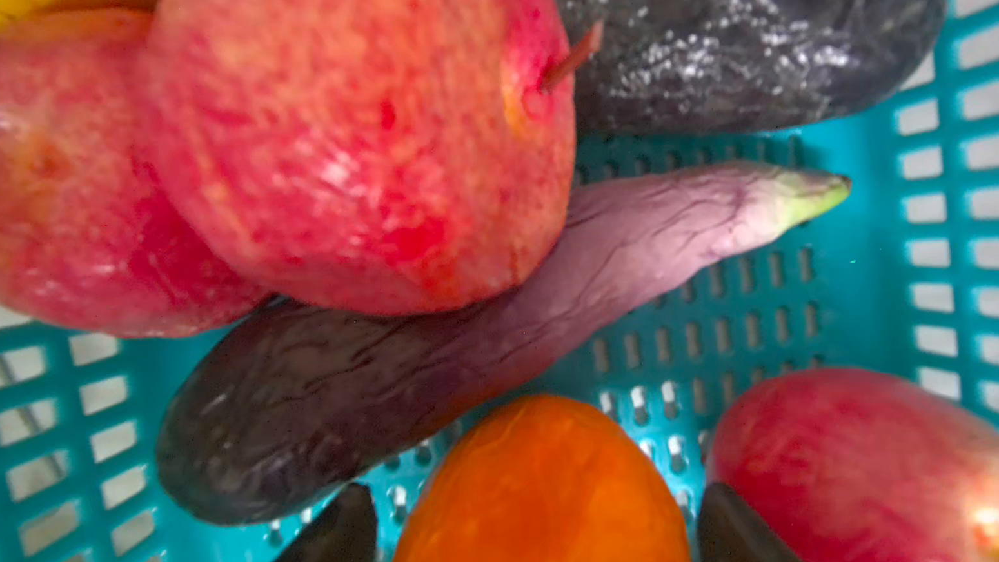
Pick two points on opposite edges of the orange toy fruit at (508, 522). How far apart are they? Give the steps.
Real size ≈ 5.3 cm
Opposite edges: (407, 522), (684, 522)
Apparent size = 684 - 407 = 277 px
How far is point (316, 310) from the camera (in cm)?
8.6
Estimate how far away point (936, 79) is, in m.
0.101
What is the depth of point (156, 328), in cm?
8.2
